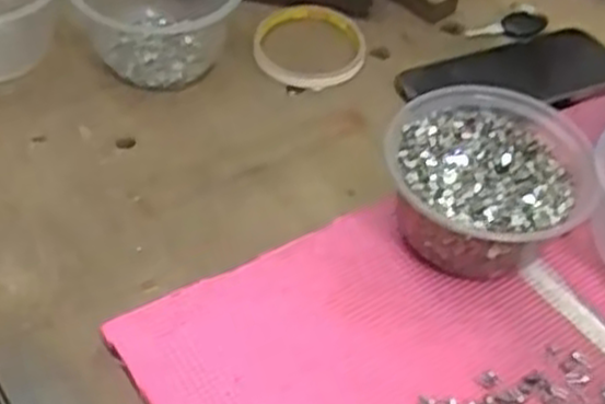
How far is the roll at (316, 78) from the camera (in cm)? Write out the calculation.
Endpoints: (253, 48), (366, 48)
True size ≈ 8.4 cm
Apparent size = 366 - 253 = 113 px
Focal length ≈ 840 px
Distance from the camera = focal length × true size / apparent size = 840 × 8.4 / 113 = 62.4 cm
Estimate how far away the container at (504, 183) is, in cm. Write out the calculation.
Endpoints: (391, 179), (597, 179)
True size ≈ 11.9 cm
Apparent size = 597 - 391 = 206 px
Distance from the camera = focal length × true size / apparent size = 840 × 11.9 / 206 = 48.5 cm
